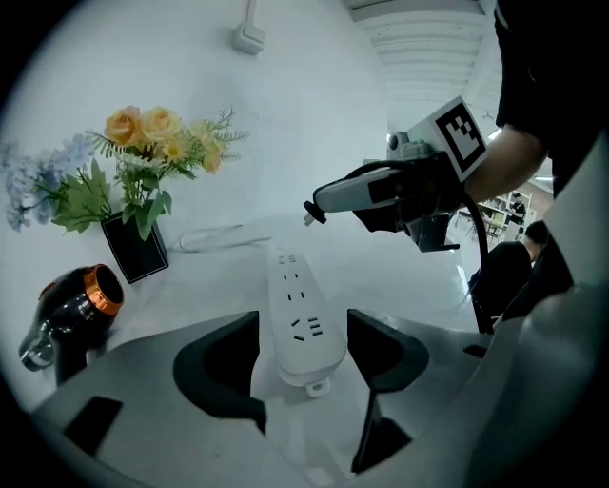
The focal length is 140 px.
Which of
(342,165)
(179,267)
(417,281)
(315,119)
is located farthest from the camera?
(342,165)

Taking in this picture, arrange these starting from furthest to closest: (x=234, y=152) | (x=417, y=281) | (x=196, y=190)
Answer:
(x=234, y=152), (x=196, y=190), (x=417, y=281)

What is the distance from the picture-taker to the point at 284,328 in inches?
4.16

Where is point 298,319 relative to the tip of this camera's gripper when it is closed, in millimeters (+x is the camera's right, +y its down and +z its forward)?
(-14, 12, 4)

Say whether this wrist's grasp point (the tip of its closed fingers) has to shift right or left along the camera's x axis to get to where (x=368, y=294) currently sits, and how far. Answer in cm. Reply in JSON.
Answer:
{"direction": "right", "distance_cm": 7.9}

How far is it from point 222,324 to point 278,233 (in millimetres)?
320

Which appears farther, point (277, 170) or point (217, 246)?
point (277, 170)

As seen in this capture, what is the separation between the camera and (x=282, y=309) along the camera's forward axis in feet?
0.403

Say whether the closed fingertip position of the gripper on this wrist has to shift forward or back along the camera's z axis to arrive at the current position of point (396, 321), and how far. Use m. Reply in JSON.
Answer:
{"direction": "back", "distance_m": 0.047}

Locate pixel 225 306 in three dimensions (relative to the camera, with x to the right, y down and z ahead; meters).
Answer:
(-0.104, 0.084, 0.165)

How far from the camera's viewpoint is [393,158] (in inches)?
5.84

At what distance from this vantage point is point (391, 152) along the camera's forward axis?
0.151m

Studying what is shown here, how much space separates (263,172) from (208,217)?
21.8cm

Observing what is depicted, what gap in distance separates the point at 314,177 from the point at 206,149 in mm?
550

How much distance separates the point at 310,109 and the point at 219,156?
1.745 ft

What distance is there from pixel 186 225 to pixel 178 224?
20 millimetres

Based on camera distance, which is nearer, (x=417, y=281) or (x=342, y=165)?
(x=417, y=281)

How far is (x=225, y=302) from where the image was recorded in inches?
6.69

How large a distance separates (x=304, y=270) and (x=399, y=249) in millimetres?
248

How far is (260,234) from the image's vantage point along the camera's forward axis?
1.184ft

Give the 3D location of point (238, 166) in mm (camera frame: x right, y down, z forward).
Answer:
(-191, -218, 360)

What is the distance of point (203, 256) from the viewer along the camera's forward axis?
26.3cm

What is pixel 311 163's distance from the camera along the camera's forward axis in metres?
0.588

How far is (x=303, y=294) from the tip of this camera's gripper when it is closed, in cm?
3.2

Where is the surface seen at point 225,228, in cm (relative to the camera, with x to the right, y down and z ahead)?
(-23.4, -4.2, 38.6)

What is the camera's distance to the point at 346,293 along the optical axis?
18.6cm

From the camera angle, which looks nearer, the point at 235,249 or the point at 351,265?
the point at 351,265
